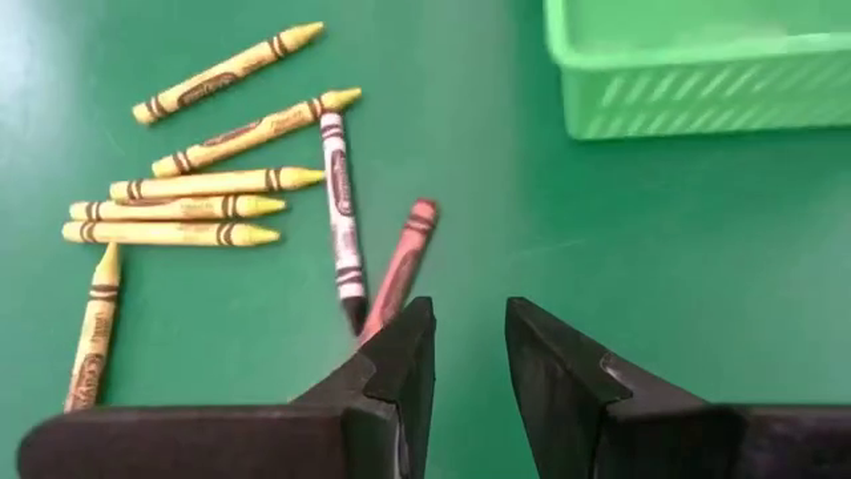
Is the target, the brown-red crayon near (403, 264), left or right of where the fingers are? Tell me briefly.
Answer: Relative to my fingers, the brown-red crayon near (403, 264) is on my left.
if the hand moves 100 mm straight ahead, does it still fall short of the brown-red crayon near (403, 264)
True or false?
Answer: False
